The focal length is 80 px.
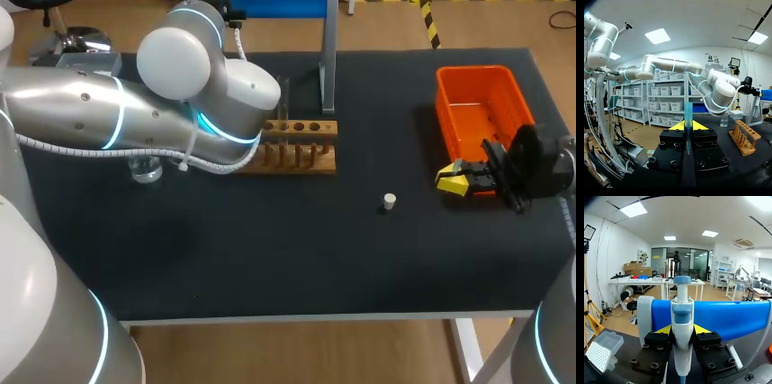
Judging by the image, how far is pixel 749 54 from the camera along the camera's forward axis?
193.8 centimetres

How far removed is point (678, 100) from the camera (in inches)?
101.72

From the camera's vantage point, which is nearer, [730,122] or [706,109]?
[730,122]

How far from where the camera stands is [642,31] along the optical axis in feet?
5.329

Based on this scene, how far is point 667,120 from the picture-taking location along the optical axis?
2.179 metres

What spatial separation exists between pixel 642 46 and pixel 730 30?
2.865 metres

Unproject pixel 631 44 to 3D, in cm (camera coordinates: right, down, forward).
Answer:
(-167.3, -165.5, 214.1)

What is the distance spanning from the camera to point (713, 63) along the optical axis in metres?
2.346

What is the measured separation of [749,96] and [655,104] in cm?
300.7

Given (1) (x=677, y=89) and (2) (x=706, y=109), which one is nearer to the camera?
(2) (x=706, y=109)

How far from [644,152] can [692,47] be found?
3081mm

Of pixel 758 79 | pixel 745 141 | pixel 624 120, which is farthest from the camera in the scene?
pixel 624 120

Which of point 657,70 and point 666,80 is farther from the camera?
point 657,70

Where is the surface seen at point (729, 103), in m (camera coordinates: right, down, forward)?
(0.245, 0.051, 0.343)

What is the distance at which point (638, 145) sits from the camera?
1.290m

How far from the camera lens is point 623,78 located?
628mm

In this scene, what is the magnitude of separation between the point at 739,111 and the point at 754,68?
275.1cm

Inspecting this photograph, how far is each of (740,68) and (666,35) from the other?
8.377ft

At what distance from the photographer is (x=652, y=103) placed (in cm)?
232.1

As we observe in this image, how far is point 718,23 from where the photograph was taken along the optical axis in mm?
1213

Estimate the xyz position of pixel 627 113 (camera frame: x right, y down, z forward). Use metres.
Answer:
(-2.005, 0.740, 2.733)

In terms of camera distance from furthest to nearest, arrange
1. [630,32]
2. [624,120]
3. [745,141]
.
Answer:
[624,120] > [630,32] > [745,141]

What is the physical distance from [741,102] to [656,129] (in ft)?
8.900
